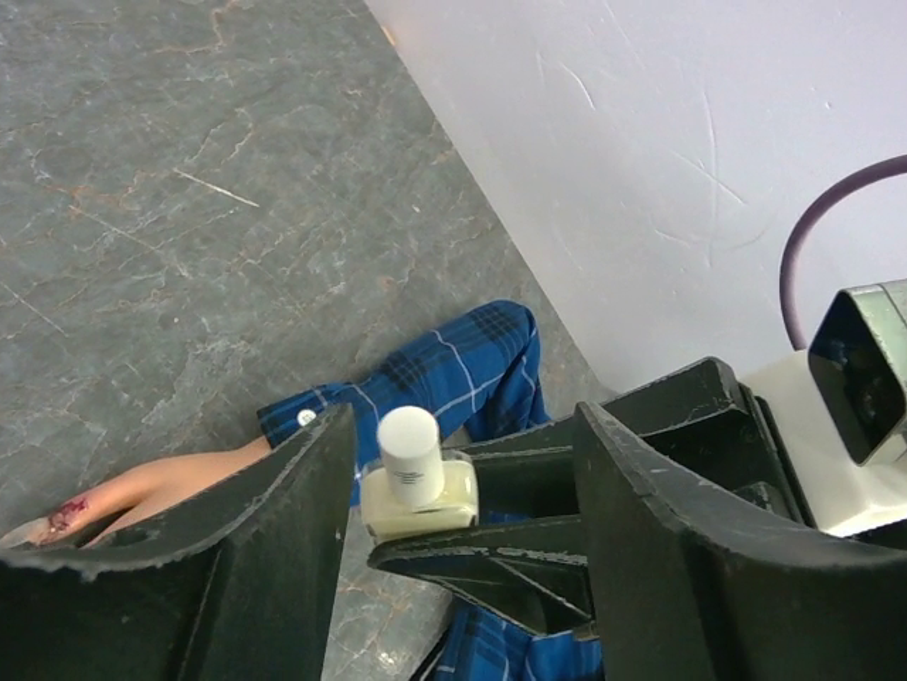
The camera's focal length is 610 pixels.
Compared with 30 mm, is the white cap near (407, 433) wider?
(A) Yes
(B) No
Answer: B
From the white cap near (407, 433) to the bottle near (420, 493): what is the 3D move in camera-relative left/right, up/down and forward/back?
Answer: 2 mm right; 19 mm down; 13 mm forward
